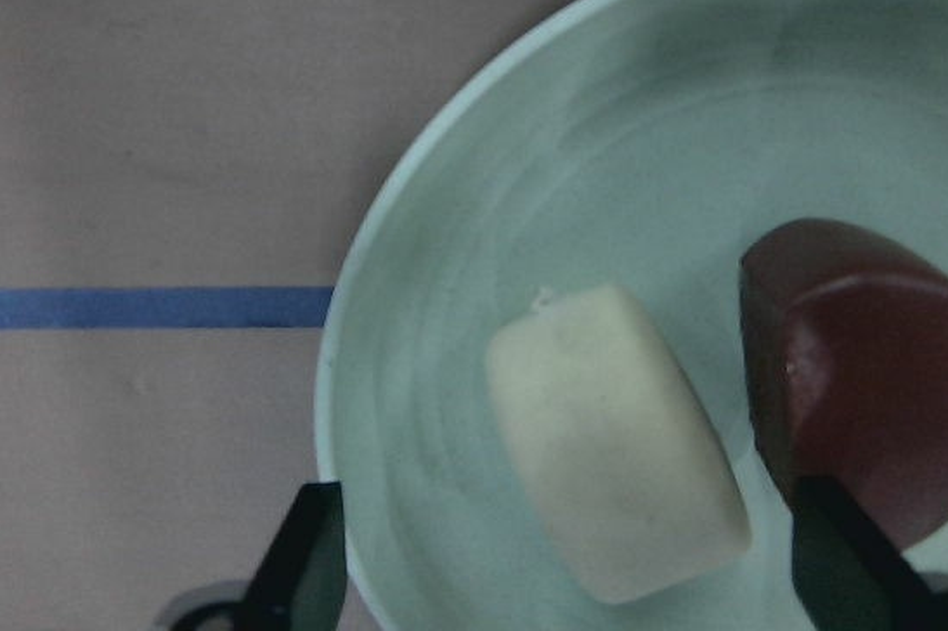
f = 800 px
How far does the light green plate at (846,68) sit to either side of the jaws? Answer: 0.056 metres right
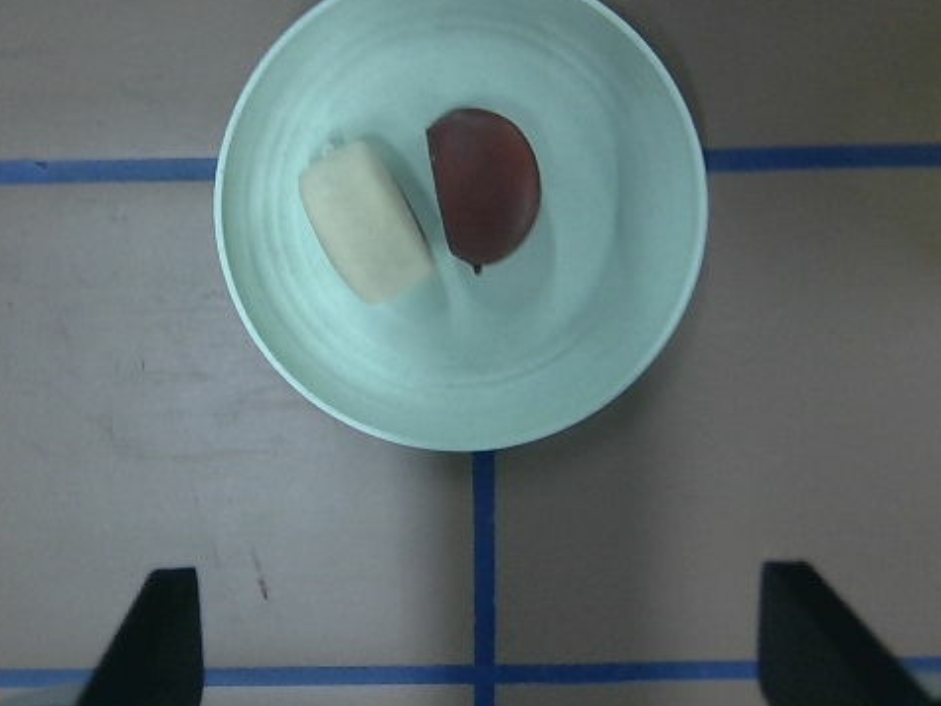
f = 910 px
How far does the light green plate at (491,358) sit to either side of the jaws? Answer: 0.025 metres right
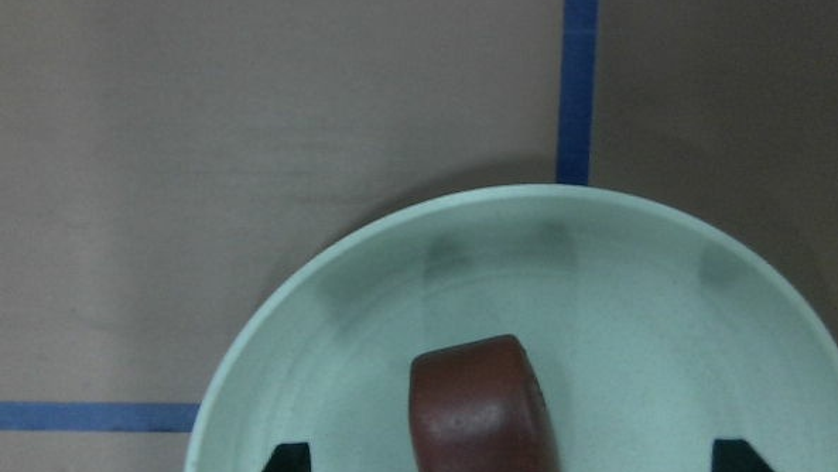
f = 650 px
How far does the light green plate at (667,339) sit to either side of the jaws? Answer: 0.053 metres right
